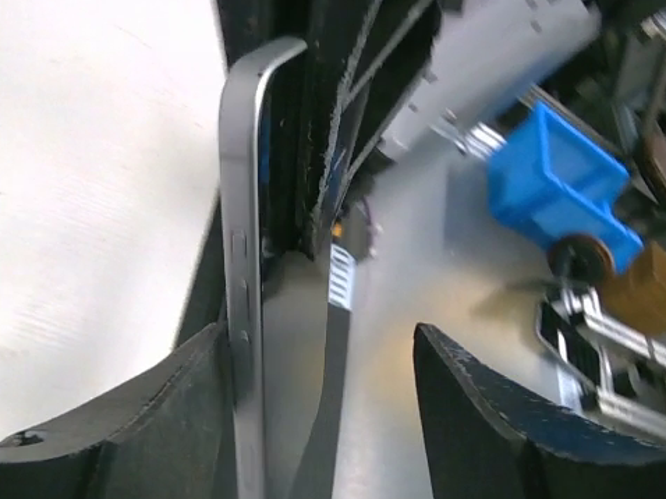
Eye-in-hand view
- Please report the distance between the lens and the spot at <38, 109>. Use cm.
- 47.5cm.
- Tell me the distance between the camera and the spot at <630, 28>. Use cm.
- 41.3cm.
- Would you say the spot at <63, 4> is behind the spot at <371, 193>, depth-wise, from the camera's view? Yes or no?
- No.
